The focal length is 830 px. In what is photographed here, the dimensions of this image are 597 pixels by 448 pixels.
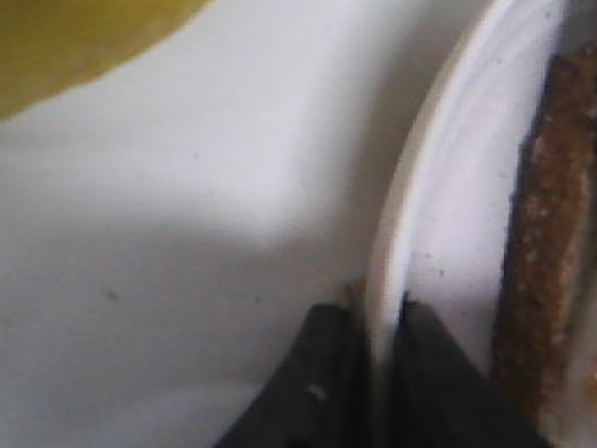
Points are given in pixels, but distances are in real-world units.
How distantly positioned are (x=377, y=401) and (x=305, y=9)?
6.7cm

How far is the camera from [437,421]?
88 mm

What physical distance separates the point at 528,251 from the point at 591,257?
0.011 meters

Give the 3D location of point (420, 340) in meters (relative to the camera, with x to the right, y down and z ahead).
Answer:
(0.016, 0.015, 0.107)

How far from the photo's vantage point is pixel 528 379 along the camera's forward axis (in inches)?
5.50

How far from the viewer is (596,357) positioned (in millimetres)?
142

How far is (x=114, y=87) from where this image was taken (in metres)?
0.121

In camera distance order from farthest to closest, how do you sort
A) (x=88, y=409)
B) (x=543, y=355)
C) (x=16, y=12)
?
1. (x=543, y=355)
2. (x=88, y=409)
3. (x=16, y=12)

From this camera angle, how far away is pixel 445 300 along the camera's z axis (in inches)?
5.65

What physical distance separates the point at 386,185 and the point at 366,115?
0.013m

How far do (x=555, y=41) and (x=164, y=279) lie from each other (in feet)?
0.294

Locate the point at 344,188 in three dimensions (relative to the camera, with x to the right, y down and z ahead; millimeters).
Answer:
(8, -6, 145)

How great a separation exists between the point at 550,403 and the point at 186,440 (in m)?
0.059

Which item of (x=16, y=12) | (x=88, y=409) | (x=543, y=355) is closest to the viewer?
(x=16, y=12)

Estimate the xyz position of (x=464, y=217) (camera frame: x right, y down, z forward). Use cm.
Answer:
(3.0, -0.1, 14.7)

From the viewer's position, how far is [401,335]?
0.114 m

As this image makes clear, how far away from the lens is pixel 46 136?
0.377 feet

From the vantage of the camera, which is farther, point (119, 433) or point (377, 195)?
point (377, 195)

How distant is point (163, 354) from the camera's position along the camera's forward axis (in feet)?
0.405

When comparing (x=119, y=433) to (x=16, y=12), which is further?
(x=119, y=433)

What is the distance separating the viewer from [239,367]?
0.427ft

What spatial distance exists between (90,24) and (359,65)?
0.076 m

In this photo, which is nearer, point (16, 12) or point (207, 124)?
point (16, 12)
